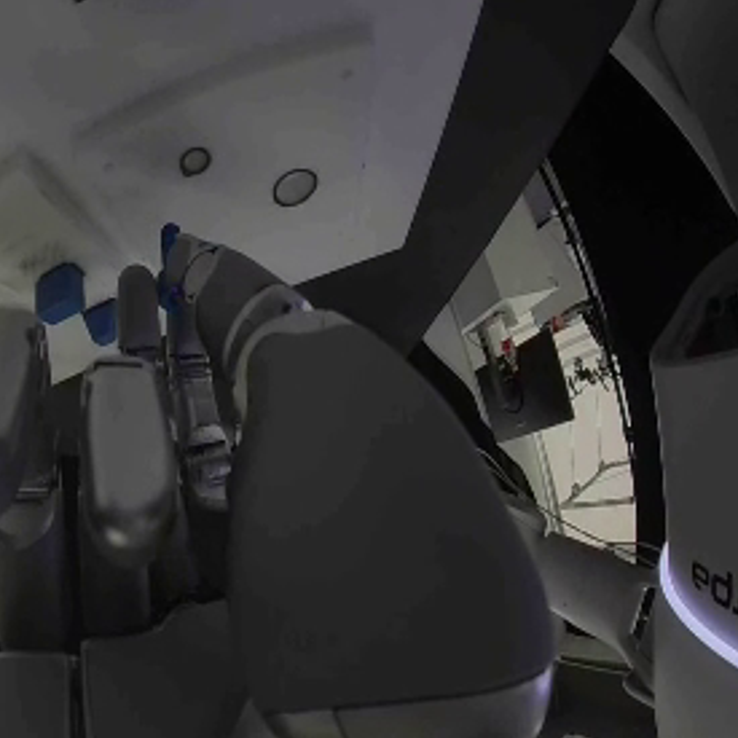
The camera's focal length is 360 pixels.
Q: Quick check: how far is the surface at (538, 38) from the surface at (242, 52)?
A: 0.134 m
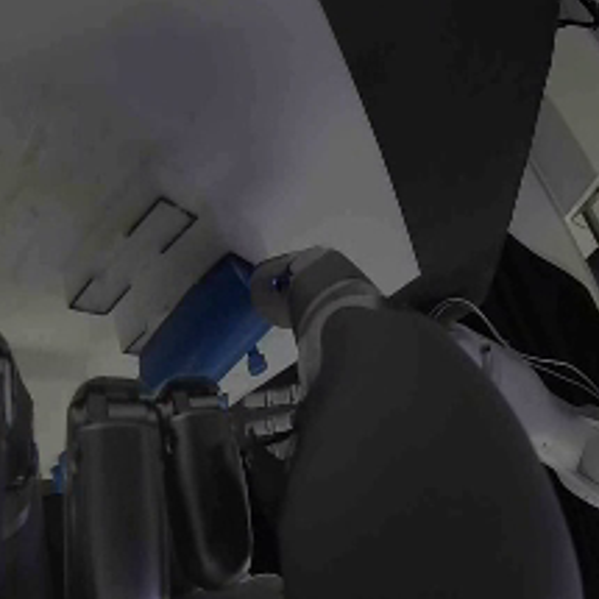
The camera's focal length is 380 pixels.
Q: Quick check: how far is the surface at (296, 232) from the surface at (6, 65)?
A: 0.135 m
